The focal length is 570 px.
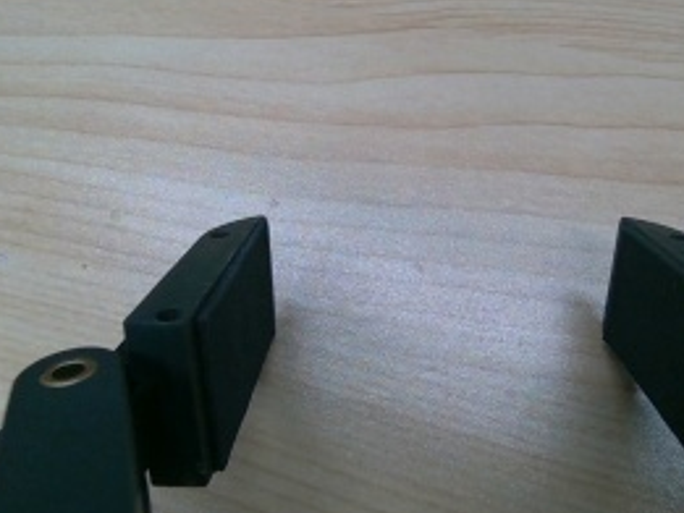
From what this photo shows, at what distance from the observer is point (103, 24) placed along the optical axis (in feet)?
0.50

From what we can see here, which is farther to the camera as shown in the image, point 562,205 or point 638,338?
point 562,205

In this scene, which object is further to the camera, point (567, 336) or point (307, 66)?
point (307, 66)

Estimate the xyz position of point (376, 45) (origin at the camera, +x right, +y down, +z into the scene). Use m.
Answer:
(0.009, -0.053, 0.142)

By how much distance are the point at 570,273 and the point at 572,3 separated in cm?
8.0

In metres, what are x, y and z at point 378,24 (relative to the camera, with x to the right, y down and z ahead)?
(0.010, -0.060, 0.145)

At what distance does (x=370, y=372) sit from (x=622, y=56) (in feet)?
0.33

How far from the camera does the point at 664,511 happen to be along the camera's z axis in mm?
91

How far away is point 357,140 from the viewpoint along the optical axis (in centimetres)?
12.9

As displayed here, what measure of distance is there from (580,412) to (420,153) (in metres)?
0.06

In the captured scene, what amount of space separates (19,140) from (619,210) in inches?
5.32

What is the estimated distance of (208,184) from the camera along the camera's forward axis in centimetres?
12.7

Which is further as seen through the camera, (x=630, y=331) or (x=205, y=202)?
(x=205, y=202)

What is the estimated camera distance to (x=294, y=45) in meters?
0.14

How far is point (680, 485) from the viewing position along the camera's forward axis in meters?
0.09

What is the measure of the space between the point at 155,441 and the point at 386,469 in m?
0.04

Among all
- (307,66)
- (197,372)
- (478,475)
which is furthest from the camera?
(307,66)

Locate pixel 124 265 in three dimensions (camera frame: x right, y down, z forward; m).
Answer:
(-0.043, 0.002, 0.119)

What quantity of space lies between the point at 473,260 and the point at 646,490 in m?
0.05

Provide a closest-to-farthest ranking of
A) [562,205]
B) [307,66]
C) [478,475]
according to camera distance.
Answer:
[478,475] → [562,205] → [307,66]

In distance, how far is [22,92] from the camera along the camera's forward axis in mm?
143

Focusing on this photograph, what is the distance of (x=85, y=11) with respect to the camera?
0.15m

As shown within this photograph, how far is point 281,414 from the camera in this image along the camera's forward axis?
0.10 metres
